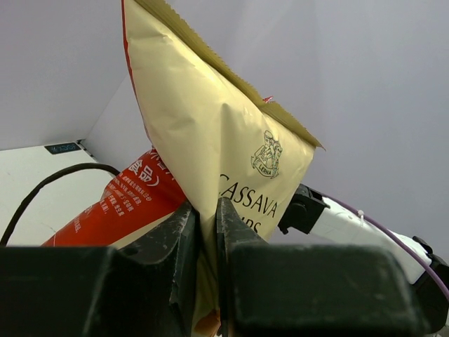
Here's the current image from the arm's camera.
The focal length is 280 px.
How far do I shift left or right to line up with the cream chip bag near x=229, y=144 (cm)? No need to be exact. Positive means right. -> 1
How much reach is still needed along the approach axis to get level with the cream chip bag near x=229, y=144 (cm)? No need to be exact. -> 1
